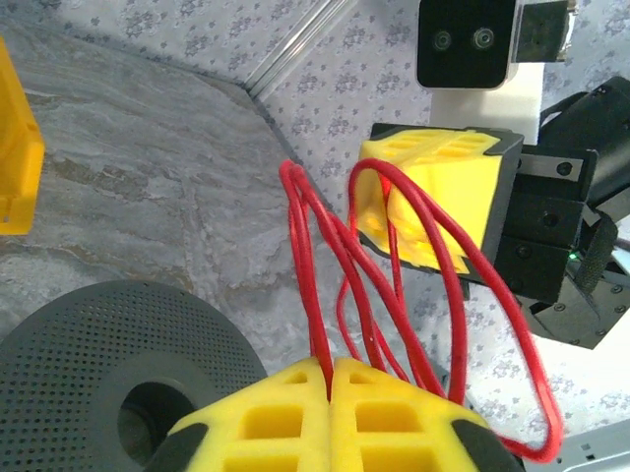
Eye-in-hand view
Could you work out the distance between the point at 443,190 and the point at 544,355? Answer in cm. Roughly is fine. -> 69cm
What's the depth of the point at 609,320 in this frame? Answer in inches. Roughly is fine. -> 10in
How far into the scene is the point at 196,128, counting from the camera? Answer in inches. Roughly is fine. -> 23in
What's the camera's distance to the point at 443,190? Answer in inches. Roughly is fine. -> 5in
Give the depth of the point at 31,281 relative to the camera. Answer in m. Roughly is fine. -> 0.29m
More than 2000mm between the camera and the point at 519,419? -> no
